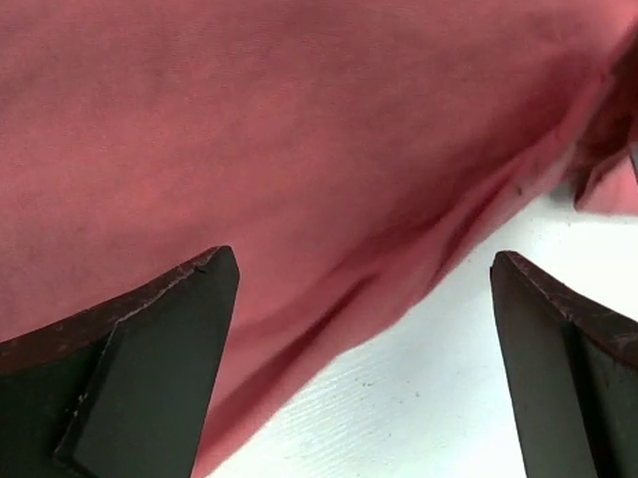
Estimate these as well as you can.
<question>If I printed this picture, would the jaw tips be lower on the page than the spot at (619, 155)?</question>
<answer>Yep.</answer>
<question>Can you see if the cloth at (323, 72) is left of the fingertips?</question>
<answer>Yep.</answer>
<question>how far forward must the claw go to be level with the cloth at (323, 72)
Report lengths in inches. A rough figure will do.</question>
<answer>The cloth at (323, 72) lies ahead of the gripper tips, along the gripper axis, by 3 inches.</answer>
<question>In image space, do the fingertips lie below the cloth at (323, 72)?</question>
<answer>Yep.</answer>
